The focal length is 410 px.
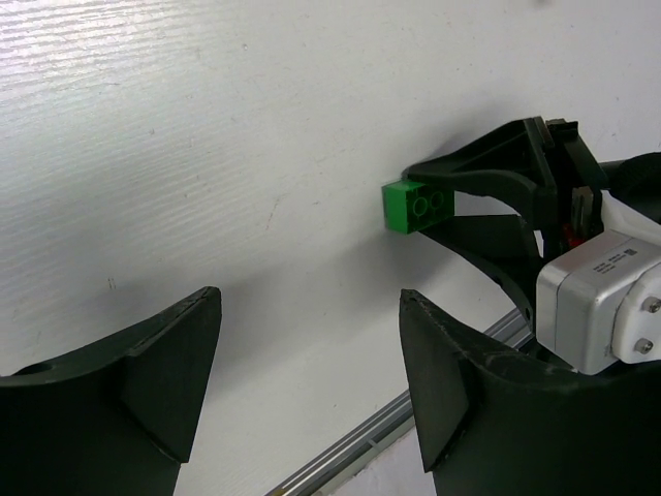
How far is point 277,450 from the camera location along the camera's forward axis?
0.967 feet

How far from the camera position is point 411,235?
308 mm

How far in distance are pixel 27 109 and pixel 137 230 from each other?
2.67 inches

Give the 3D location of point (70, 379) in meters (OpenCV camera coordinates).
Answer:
(-0.041, 0.021, 0.065)

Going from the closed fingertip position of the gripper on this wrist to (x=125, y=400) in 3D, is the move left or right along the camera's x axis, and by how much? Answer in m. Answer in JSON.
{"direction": "left", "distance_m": 0.034}

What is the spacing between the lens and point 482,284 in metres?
0.377

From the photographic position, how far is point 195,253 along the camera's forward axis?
0.729 feet

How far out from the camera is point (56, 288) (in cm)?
19.0

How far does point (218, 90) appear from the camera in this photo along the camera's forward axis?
0.675 ft

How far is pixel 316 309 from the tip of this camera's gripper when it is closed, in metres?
0.131

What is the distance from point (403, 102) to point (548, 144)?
9.8 centimetres

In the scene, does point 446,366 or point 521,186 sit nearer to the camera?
point 446,366

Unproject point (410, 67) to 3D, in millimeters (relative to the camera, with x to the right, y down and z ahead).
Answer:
(58, -121, 266)

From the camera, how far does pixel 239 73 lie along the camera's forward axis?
20.9 cm

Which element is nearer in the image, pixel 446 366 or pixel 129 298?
pixel 446 366

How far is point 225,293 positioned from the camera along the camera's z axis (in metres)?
0.239

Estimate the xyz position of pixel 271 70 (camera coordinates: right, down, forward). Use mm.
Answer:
(-28, -97, 217)

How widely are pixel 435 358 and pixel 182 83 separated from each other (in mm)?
173

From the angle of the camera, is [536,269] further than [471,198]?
No

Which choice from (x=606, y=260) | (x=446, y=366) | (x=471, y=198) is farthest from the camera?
(x=471, y=198)

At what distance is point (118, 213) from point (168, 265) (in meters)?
0.037

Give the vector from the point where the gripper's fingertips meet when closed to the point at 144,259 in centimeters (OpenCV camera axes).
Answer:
(-8.7, -1.3, 5.9)

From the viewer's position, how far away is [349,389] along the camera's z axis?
1.045ft

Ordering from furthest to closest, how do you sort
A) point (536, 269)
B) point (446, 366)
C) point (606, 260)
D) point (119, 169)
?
point (536, 269) > point (119, 169) > point (606, 260) > point (446, 366)

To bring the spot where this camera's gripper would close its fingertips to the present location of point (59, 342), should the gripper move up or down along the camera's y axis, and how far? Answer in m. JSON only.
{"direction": "down", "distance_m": 0.028}

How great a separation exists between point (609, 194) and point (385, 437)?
0.274 meters

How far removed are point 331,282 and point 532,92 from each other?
0.789ft
